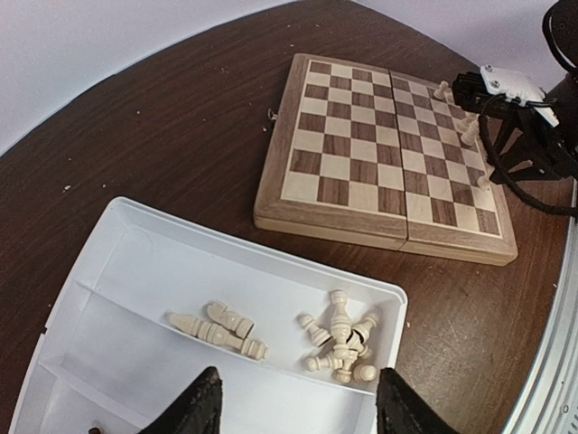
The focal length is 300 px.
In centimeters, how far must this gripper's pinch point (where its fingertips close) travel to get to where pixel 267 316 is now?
15.6

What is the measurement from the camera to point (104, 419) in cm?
18.3

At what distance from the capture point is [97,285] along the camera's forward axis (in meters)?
0.24

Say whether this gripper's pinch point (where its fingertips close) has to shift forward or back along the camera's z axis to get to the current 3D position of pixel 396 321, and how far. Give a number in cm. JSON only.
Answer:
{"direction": "forward", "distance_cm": 12.2}

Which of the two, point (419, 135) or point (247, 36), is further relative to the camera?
point (247, 36)

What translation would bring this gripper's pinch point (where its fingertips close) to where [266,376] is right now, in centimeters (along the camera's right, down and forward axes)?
(-2.5, 6.5, 12.8)

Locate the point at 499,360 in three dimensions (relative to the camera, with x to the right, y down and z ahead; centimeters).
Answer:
(20.5, 13.5, 24.1)

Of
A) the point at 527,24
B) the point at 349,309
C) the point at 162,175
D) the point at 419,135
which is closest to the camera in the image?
the point at 349,309

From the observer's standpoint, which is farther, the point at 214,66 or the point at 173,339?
the point at 214,66

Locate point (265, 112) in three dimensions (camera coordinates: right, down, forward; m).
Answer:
(-0.040, -0.145, 0.368)

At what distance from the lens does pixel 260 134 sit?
1.142ft

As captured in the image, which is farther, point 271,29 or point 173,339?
point 271,29

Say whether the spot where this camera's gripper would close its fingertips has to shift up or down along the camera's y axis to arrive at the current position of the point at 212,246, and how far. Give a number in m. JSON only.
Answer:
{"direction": "up", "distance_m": 0.036}

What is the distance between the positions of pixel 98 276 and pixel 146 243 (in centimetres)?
5.7

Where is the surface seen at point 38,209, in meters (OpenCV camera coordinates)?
(-0.307, -0.021, 0.271)

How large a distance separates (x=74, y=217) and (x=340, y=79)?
0.37 metres

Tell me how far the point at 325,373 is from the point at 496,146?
28.1cm

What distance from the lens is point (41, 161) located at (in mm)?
304

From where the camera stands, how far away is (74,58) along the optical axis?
0.34 meters

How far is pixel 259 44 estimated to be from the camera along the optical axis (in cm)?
45.7

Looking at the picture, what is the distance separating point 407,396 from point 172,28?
61.6cm

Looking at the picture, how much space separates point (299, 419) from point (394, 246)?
0.18 m

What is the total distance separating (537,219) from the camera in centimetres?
33.4

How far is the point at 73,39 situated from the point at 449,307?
619mm

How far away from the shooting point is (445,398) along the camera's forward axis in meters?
0.22

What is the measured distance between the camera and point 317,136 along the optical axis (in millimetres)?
320

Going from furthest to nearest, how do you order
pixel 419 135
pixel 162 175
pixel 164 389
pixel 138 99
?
pixel 138 99 → pixel 419 135 → pixel 162 175 → pixel 164 389
